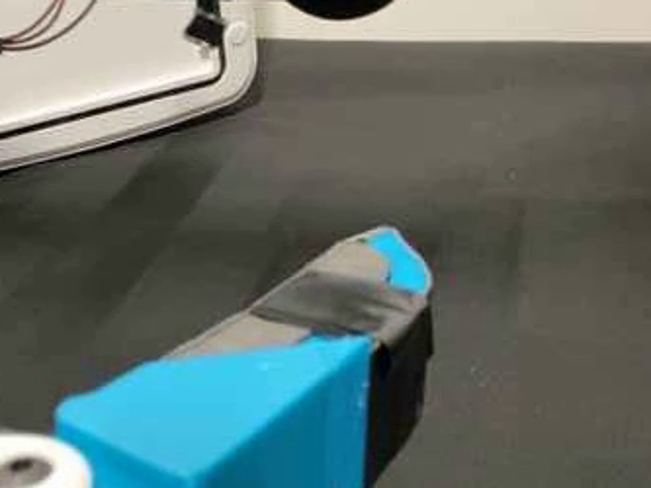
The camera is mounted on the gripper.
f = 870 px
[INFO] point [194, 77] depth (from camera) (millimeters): 597
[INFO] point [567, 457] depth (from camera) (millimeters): 327
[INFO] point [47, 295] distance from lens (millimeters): 429
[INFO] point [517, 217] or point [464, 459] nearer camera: point [464, 459]
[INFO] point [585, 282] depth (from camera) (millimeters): 422
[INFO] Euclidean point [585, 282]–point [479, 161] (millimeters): 136
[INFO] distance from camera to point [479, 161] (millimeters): 536
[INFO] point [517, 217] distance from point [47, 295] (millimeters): 247
